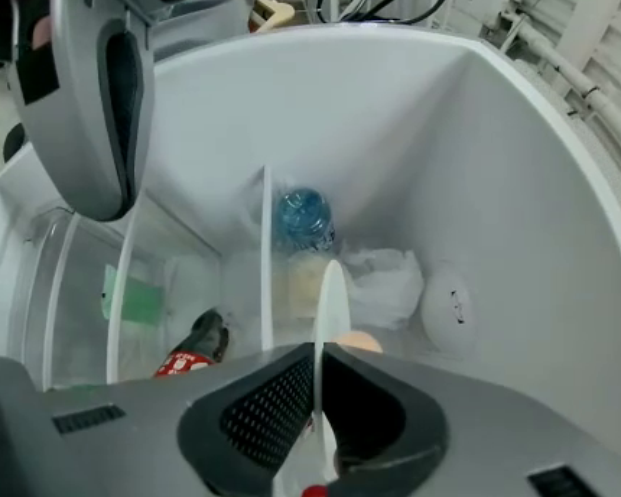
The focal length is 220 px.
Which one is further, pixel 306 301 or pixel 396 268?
pixel 306 301

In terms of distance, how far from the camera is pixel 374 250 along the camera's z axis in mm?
315

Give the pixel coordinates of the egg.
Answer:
(358, 344)

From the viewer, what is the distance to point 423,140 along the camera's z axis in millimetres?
240

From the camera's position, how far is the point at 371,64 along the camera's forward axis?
16.0 cm

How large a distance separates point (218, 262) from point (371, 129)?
45.3cm

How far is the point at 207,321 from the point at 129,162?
328 millimetres

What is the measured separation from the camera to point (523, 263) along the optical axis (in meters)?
0.13

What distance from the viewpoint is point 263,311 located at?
8.17 inches

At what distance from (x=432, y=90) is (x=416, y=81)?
0.074 ft

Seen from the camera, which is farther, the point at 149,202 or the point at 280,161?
the point at 149,202

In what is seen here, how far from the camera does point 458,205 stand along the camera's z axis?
208 mm

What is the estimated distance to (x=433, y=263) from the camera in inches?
10.62

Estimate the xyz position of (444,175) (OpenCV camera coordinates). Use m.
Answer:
(0.159, -0.087, 0.226)

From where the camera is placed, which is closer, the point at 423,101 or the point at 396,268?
the point at 423,101

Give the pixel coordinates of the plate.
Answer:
[329,304]

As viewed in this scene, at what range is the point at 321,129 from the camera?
22.9 centimetres

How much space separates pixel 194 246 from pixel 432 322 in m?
0.49

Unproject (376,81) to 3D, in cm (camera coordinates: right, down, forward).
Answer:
(6.3, -16.4, 17.6)
